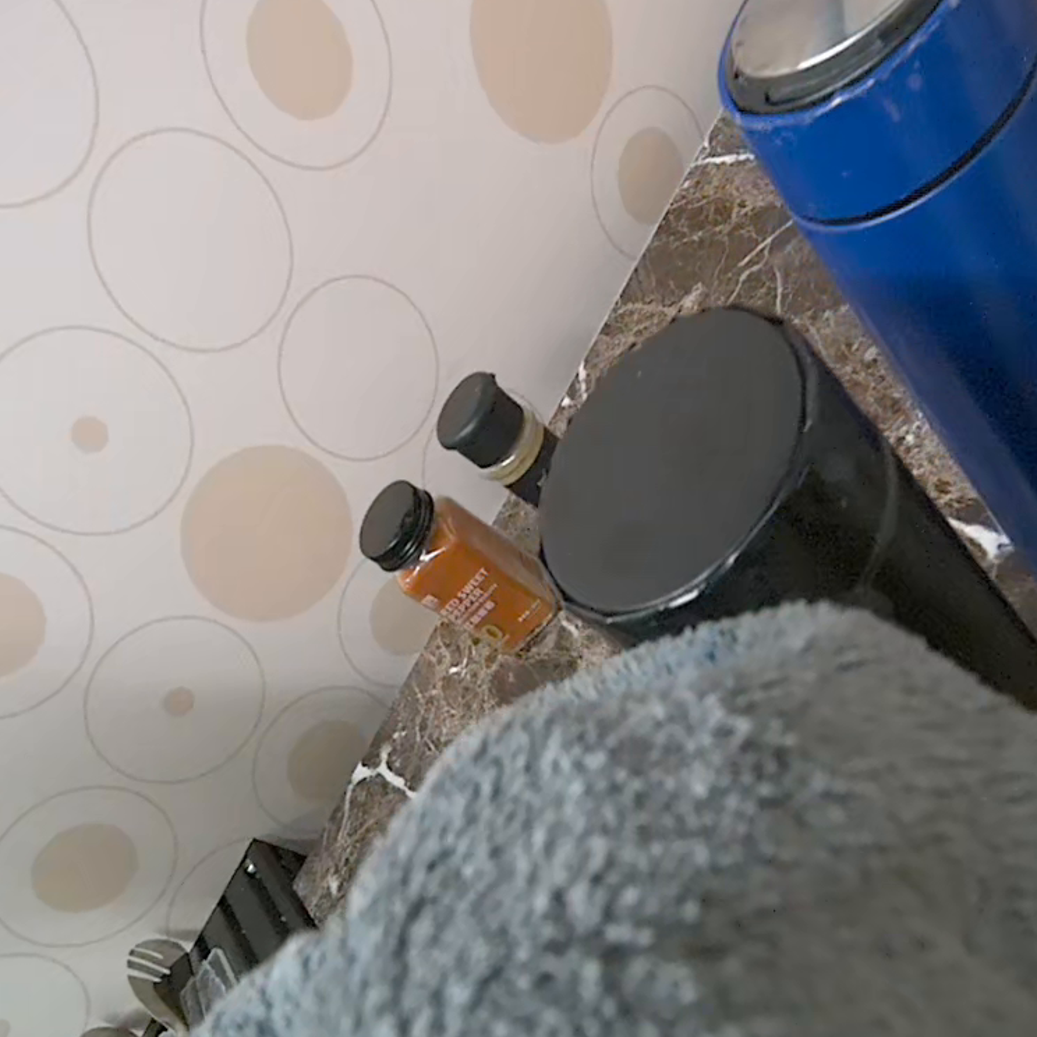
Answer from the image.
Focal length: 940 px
[request] Suppose the lid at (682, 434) slid a tiny bit left within the picture. Would its on-screen distance from the small amber bottle at (469, 573) grow?
Options: yes | no
[reply] no
[request] Would the camera flash's light be stronger by the time it reached the small amber bottle at (469, 573) than at the lid?
Options: yes | no
[reply] no
[request] If the small amber bottle at (469, 573) were spun around to face directly toward the lid, which side of the picture would it be facing, right or left?
Options: right | left
[reply] right
[request] Moving the small amber bottle at (469, 573) and the lid only sideways so that one eclipses the other as seen from the camera, which gets eclipsed, the lid or the small amber bottle at (469, 573)?
Options: the small amber bottle | the lid
[reply] the small amber bottle
